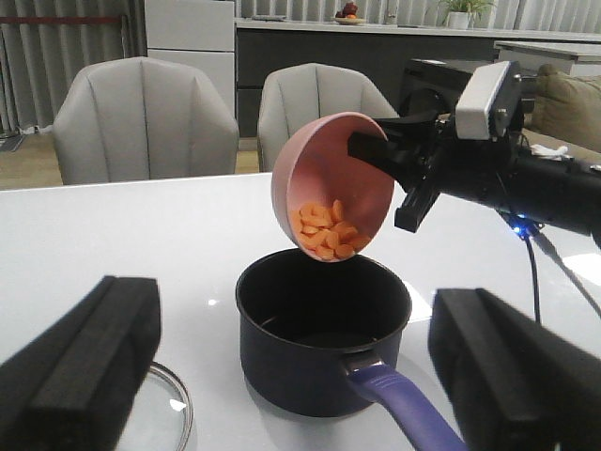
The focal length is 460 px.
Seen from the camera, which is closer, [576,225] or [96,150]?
[576,225]

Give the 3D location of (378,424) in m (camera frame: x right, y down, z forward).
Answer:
(0.068, 0.193, 0.408)

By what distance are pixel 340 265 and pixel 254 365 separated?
147 millimetres

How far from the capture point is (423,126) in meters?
0.40

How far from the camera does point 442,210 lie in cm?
86.2

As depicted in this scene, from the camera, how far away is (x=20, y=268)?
60.8 centimetres

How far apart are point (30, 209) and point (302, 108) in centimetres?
86.7

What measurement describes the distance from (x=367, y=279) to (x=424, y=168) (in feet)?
0.54

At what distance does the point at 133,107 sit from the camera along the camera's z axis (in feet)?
4.31

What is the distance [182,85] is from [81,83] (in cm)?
26.3

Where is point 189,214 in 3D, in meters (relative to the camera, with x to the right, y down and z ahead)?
(-0.191, 0.017, 0.785)

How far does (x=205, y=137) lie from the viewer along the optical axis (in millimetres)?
1325

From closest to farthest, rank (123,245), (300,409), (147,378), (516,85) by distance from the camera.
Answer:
(516,85) < (300,409) < (147,378) < (123,245)

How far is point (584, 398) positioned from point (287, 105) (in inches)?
54.44

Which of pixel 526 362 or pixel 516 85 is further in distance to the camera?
pixel 516 85

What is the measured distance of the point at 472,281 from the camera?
2.110 ft

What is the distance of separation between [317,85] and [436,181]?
3.790ft

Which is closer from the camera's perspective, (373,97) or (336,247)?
(336,247)

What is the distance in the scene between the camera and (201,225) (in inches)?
29.60

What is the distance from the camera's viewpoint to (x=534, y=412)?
2.92 inches

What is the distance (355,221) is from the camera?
1.461ft

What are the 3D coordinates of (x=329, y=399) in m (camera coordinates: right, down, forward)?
(0.024, 0.167, 0.395)

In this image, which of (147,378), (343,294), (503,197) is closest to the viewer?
(503,197)
